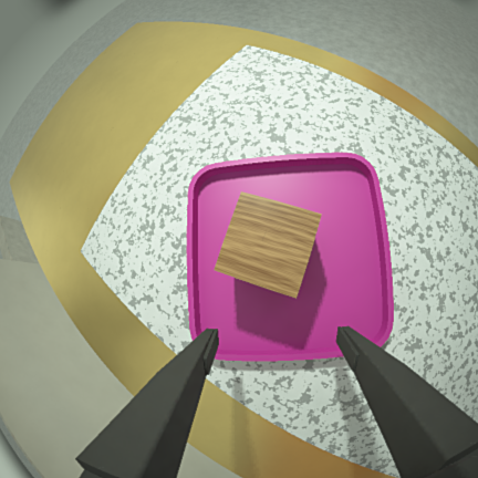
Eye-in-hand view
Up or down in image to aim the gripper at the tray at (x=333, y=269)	up
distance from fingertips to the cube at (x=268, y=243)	0.066 meters
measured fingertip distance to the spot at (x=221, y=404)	0.129 meters
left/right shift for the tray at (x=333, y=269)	right 0.055 meters
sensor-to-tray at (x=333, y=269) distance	0.211 meters
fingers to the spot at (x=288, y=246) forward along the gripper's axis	0.011 meters
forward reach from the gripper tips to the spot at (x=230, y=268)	0.012 meters
